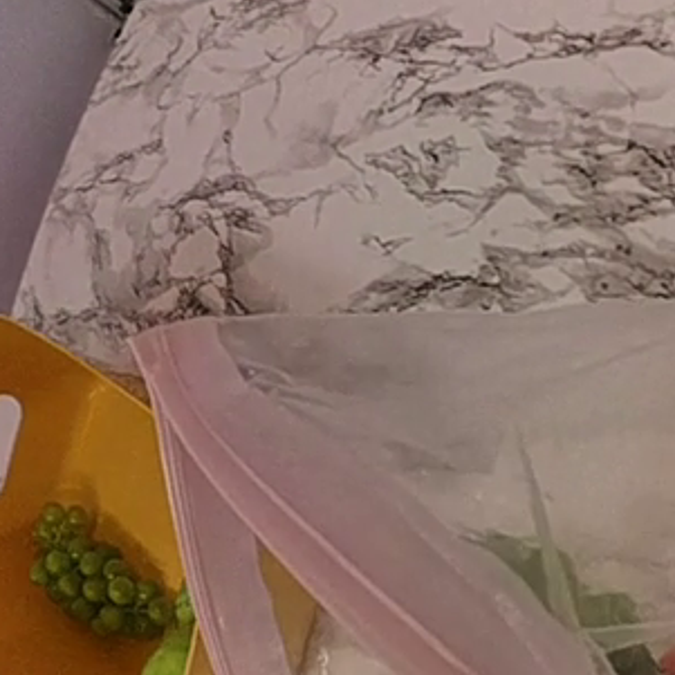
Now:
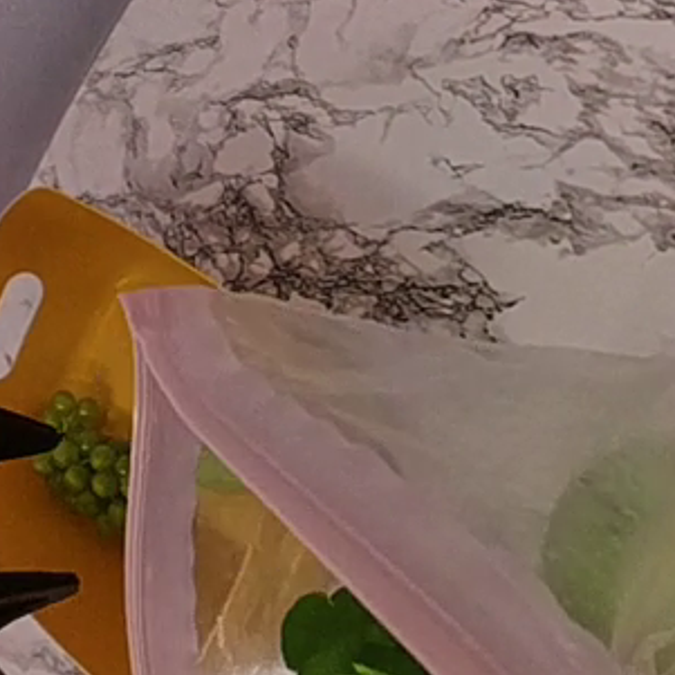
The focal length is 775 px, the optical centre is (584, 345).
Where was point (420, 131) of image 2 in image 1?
[349, 211]
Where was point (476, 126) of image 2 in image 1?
[401, 198]
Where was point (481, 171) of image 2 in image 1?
[409, 244]
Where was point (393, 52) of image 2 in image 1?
[318, 133]
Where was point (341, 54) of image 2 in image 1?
[271, 142]
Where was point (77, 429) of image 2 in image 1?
[69, 537]
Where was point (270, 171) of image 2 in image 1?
[218, 270]
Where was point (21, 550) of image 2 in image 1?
[26, 667]
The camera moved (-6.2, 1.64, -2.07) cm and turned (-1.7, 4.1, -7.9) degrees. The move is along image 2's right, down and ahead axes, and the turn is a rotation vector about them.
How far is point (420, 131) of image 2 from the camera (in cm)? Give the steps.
Match in image 1: (349, 211)
Lens distortion: too large to triangulate
Depth ≈ 47.3 cm
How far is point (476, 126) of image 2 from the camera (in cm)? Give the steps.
Match in image 1: (401, 198)
Lens distortion: too large to triangulate
Depth ≈ 46.3 cm
